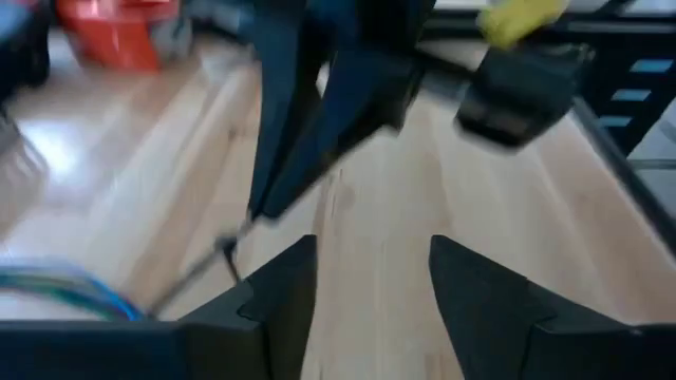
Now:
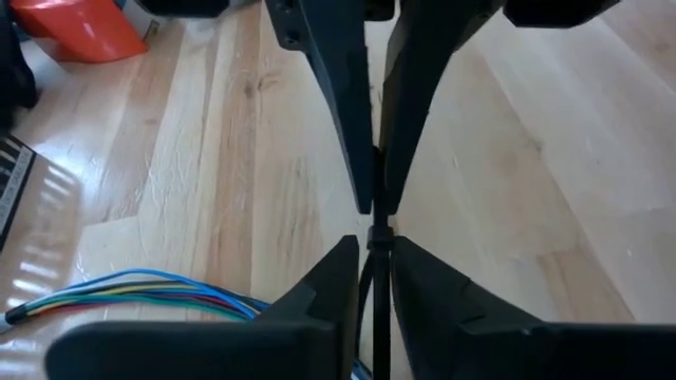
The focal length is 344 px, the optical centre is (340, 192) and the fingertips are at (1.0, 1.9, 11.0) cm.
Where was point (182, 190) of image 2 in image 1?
[139, 202]
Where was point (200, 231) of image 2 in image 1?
[138, 243]
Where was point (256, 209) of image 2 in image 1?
[194, 240]
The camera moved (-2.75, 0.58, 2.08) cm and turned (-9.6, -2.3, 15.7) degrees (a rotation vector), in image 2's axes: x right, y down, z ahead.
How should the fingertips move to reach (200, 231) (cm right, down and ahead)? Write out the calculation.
Same point in image 1: (138, 243)
Lens distortion: small
Without the rotation = (138, 243) rotated by (9.6, 2.3, -15.7) degrees = (173, 234)
Shift in x = 173 − 200 = -27 px
Pixels from centre = 173 − 340 = -167 px
Depth = (focal length × move right − pixels from centre × move ahead) / shift = (344 × (-2.75) − (-167) × 2.08) / (-27) = (-946 − (-347.36)) / (-27) = -598.64 / (-27) = 22.2 cm
Right of the camera = (x − centre x) × depth / focal length = (200 − 340) × 22.2 / 344 = -9.0 cm
Down from the camera = (y − centre y) × depth / focal length = (231 − 192) × 22.2 / 344 = 2.5 cm
From the fingertips = (right, down, depth) − fingertips = (-9.0, 2.5, 22.2) − (1.0, 1.9, 11.0) = (-10.0, 0.6, 11.2) cm
Would the fingertips close on that exact spot? no
